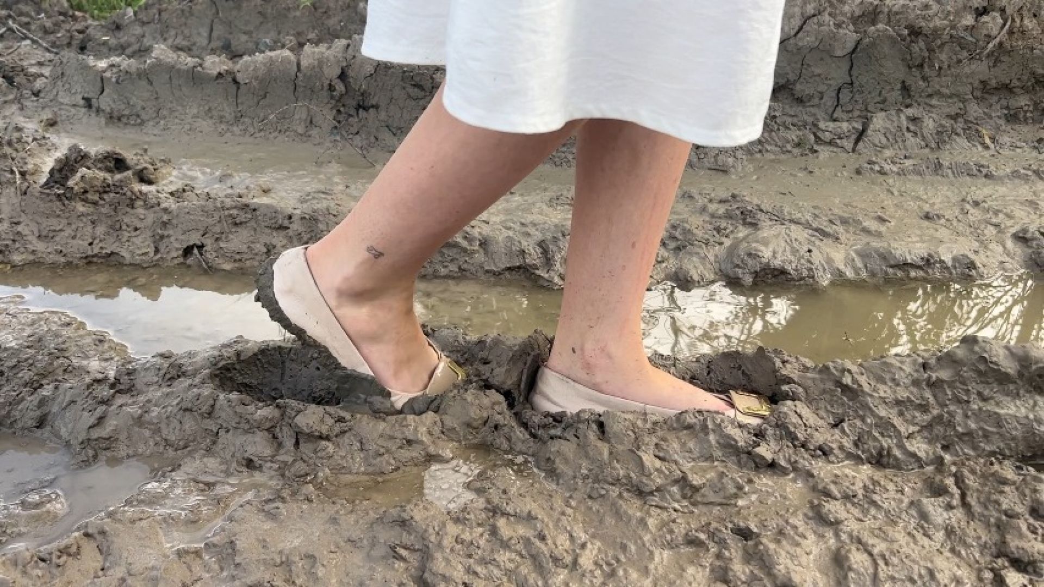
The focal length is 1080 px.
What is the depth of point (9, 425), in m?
1.140
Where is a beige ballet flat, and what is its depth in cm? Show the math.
Pixel: (588, 398)
Opposite edges: (529, 394), (770, 411)
Size in the image = √((770 − 529)² + (411 − 394)²) = 242 px
True size ≈ 24.5 cm
Distance from the camera = focal length × true size ÷ size in the image = 1080 × 24.5 ÷ 242 = 109.3 cm
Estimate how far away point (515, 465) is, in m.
1.077
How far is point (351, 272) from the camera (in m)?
1.028
